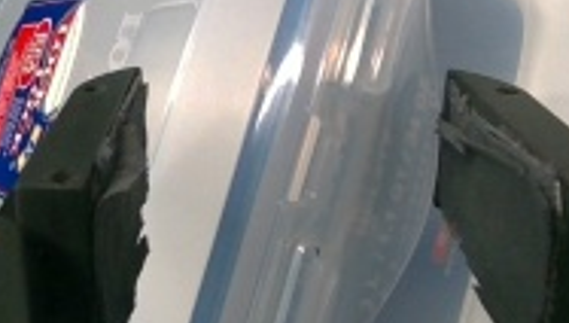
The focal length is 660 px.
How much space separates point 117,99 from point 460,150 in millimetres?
54

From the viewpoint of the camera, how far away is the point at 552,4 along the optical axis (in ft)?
1.108

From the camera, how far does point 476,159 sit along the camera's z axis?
3.93 inches

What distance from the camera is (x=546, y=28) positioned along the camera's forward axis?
1.112ft

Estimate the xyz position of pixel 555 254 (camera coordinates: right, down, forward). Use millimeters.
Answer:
(31, 10, 80)

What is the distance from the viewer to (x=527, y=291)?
87mm

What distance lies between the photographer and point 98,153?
8.1 centimetres

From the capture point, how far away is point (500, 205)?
93mm

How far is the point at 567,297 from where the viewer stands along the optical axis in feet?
0.271

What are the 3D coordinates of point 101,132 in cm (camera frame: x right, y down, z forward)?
(-2.4, -0.4, 8.6)

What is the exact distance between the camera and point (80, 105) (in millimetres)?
93

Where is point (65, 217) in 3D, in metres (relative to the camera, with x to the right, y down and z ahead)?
(-0.025, 0.006, 0.074)

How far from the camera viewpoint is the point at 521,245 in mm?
88
